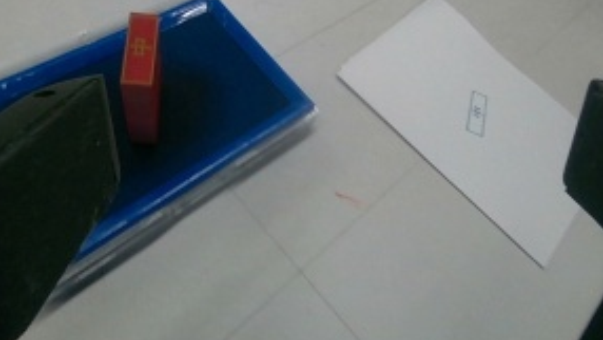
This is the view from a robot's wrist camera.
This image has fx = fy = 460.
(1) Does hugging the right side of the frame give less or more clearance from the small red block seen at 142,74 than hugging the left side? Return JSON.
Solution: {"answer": "more"}
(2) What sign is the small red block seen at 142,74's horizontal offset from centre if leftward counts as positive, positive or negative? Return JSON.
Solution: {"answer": "positive"}
